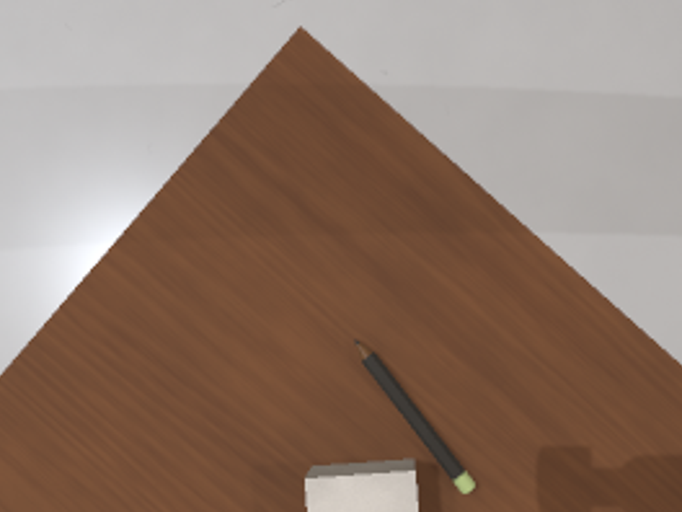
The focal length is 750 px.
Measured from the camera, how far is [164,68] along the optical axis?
0.45 m

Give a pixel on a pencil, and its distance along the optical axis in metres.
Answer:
(417,420), 0.415 metres

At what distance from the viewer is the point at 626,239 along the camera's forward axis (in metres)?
0.42

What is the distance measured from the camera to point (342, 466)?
1.368 ft

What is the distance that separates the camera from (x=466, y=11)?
440 mm

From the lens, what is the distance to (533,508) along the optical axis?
1.359 ft

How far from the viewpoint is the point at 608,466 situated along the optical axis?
0.41 meters

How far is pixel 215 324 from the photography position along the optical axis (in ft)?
1.43

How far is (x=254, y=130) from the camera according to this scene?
0.44 m
